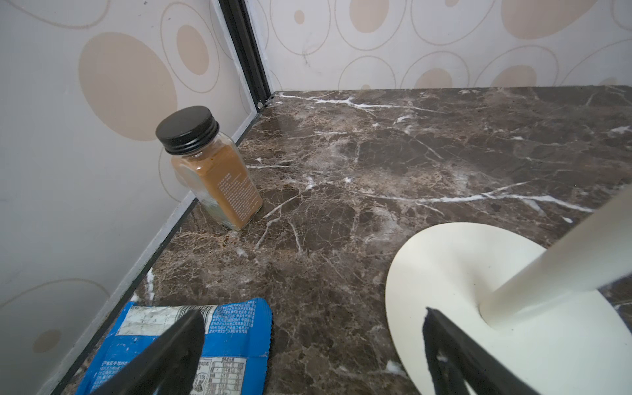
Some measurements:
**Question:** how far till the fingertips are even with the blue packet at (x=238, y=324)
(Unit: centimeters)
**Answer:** 4.2

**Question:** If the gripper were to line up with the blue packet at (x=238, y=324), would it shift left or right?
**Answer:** left

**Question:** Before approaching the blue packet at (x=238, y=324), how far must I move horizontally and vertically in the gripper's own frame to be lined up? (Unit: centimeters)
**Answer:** left: 5.5, down: 6.2

